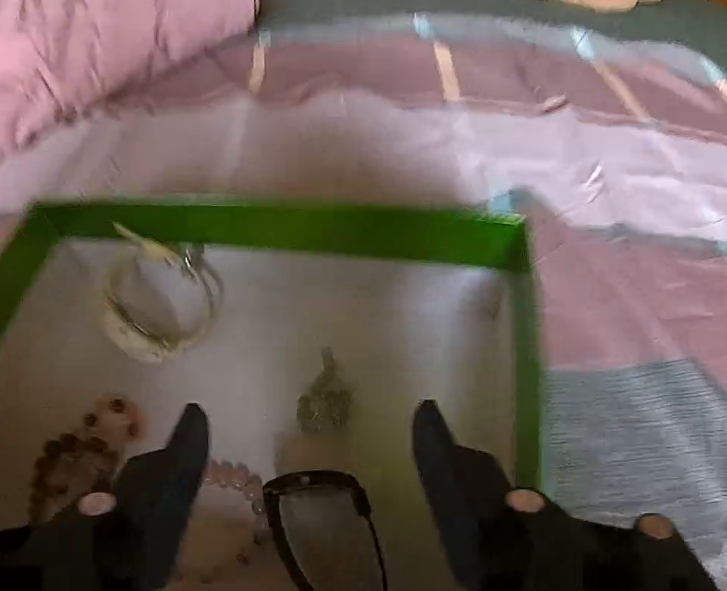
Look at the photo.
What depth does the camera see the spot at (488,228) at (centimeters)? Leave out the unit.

20

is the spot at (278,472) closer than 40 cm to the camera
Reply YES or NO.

YES

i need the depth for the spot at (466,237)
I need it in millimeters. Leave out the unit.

207

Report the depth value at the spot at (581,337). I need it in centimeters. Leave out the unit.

24

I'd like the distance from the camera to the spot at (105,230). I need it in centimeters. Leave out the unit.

24

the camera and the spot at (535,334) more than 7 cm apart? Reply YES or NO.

YES

